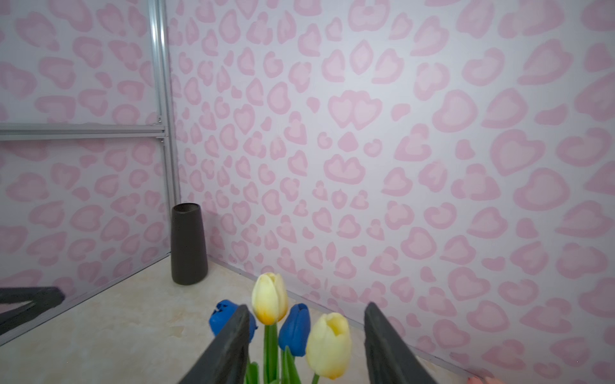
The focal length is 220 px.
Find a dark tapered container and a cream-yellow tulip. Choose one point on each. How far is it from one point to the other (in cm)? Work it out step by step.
Dark tapered container: pixel (189, 252), depth: about 60.2 cm
Cream-yellow tulip: pixel (330, 343), depth: about 15.7 cm
Difference in the image plane: about 34.9 cm
Depth difference = 60.2 - 15.7 = 44.5 cm
Straight-line distance = sqrt(difference in the image plane^2 + depth difference^2) = sqrt(34.9^2 + 44.5^2) = 56.6 cm
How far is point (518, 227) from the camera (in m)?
0.40
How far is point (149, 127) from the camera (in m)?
0.65
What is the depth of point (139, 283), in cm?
61.6
